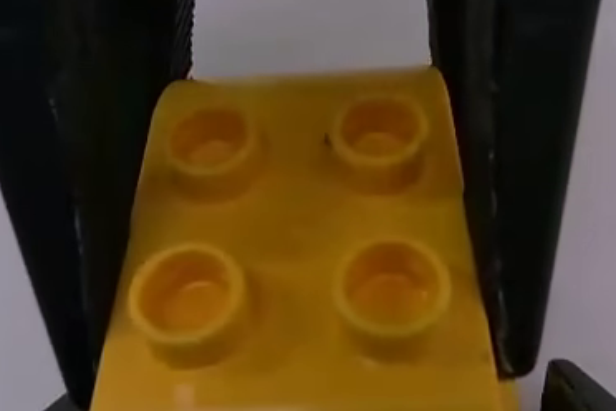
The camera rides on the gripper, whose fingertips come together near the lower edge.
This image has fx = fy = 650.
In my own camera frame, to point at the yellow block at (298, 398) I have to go up.
